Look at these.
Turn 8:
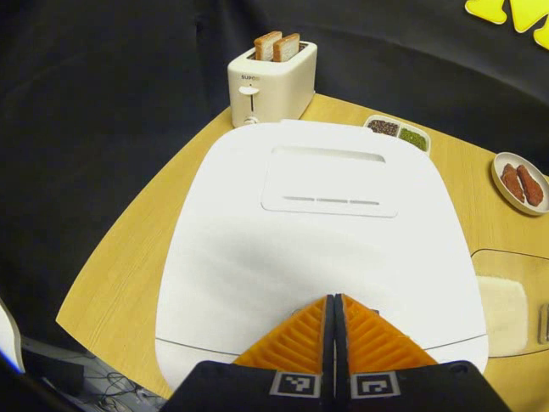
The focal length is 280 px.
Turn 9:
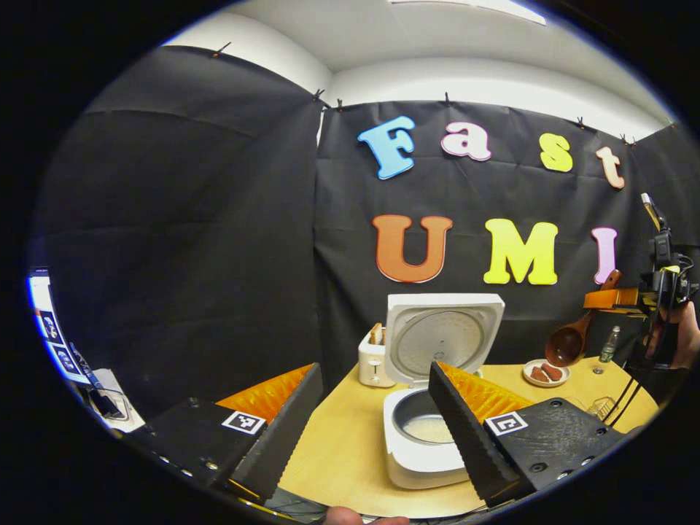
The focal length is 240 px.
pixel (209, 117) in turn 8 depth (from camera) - 852 mm
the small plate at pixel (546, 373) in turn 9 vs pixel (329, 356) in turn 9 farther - pixel (329, 356) in turn 9
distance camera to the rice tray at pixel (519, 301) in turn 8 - 268 mm
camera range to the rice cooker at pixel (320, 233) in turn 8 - 184 mm
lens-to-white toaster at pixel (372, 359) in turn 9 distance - 603 mm
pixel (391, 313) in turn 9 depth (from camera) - 368 mm
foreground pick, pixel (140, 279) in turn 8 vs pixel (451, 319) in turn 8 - pixel (451, 319) in turn 8
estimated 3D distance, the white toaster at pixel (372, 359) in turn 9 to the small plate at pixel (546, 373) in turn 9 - 618 mm
